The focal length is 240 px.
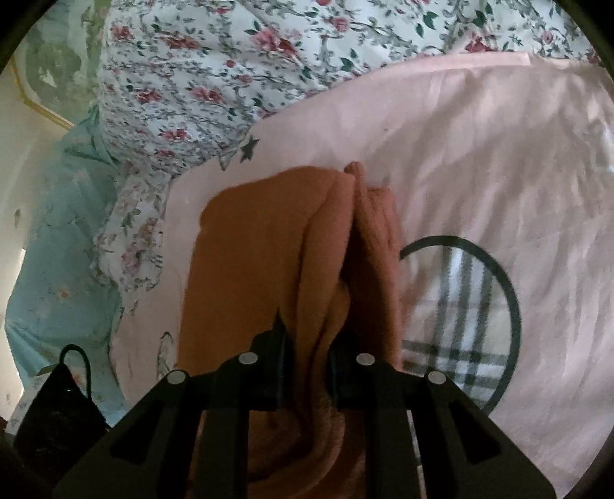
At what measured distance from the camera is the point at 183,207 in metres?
0.447

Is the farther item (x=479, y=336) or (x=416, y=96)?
(x=416, y=96)

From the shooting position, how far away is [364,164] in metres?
0.179

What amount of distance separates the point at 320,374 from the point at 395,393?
0.114 ft

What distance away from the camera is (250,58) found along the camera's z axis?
19.3 centimetres

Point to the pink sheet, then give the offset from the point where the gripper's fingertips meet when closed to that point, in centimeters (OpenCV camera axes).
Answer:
(479, 172), offset (10.2, -8.4, -2.4)

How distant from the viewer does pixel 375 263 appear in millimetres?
108

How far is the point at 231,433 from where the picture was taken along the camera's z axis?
0.154 ft

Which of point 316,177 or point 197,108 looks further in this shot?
point 197,108

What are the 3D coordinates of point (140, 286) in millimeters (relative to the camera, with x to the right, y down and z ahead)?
(-505, 104, 592)

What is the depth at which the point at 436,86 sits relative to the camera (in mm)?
138

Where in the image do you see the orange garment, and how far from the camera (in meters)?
[250, 250], 0.176 meters

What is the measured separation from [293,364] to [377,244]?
68 mm

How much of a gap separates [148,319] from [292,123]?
535 mm

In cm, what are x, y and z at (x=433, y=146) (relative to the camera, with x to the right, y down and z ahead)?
(8.9, -7.4, 13.5)

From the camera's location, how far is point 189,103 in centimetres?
27.7

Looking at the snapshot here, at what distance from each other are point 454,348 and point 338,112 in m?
0.220

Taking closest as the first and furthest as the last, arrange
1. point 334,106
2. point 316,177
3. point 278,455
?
1. point 278,455
2. point 316,177
3. point 334,106

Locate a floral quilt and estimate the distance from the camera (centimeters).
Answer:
[230, 77], 22.4 centimeters

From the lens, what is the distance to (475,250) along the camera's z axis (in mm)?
99
